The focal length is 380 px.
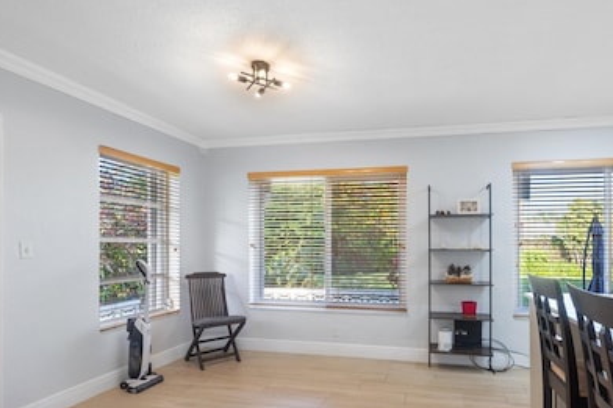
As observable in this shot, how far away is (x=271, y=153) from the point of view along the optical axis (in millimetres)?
4604

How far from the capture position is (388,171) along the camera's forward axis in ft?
13.4

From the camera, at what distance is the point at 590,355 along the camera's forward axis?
3.46ft

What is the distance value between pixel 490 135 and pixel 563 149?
2.33 feet

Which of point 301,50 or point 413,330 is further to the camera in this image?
point 413,330

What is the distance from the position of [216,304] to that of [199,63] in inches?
99.2

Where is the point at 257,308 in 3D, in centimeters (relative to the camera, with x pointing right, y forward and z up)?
(-54, 447, -124)

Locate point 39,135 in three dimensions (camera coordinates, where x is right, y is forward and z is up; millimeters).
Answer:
(-1836, 3133, 445)

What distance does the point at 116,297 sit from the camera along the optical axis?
12.1ft

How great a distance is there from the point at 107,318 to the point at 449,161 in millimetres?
3546

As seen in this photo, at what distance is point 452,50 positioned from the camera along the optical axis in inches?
97.3

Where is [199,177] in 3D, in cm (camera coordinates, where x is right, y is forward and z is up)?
(-119, 478, 26)

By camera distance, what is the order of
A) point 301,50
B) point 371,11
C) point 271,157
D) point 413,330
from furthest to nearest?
1. point 271,157
2. point 413,330
3. point 301,50
4. point 371,11

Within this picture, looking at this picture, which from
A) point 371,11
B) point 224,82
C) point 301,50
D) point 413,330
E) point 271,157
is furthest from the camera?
point 271,157

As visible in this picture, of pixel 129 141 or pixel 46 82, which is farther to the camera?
pixel 129 141

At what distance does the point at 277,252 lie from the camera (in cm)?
452

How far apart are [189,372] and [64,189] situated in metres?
1.90

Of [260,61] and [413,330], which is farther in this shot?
[413,330]

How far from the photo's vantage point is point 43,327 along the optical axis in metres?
2.98

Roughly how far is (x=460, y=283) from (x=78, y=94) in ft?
11.9

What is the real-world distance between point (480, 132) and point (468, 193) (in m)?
0.62

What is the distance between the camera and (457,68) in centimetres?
269

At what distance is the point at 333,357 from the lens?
4.03 meters
